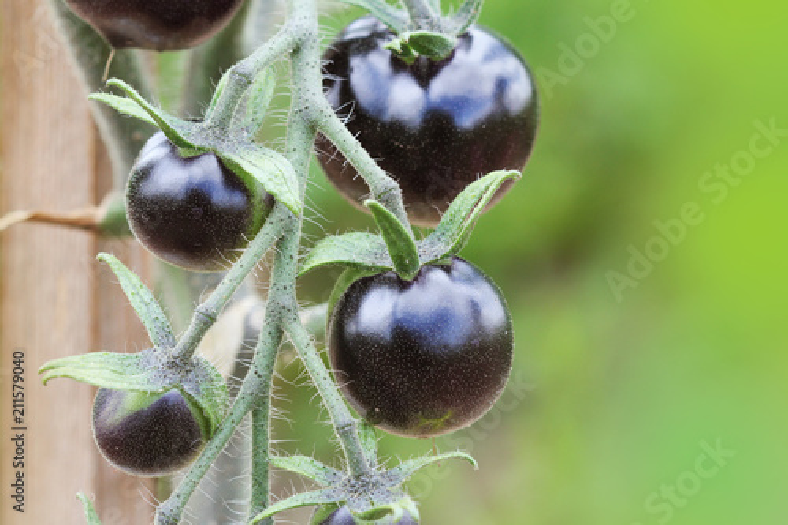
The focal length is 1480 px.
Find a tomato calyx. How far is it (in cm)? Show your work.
Location: (402, 238)
Edge pixels: (300, 275), (519, 177)
Apparent span = sqrt((519 - 300)**2 + (275 - 177)**2) = 240 px
Actual span ~ 4.1 cm
Distance = focal length * actual span / apparent span = 1480 * 4.1 / 240 = 25.3 cm
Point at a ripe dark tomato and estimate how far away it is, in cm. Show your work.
Location: (429, 115)
Edge pixels: (331, 104), (536, 125)
Apparent span = sqrt((536 - 331)**2 + (125 - 104)**2) = 206 px
Actual span ~ 4.1 cm
Distance = focal length * actual span / apparent span = 1480 * 4.1 / 206 = 29.5 cm
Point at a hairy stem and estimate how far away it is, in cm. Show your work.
Location: (331, 401)
Edge pixels: (293, 320), (366, 475)
Apparent span = sqrt((366 - 293)**2 + (475 - 320)**2) = 171 px
Actual span ~ 2.8 cm
Distance = focal length * actual span / apparent span = 1480 * 2.8 / 171 = 24.2 cm
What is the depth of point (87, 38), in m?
0.334
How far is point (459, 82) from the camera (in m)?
0.293
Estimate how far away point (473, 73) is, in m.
0.295
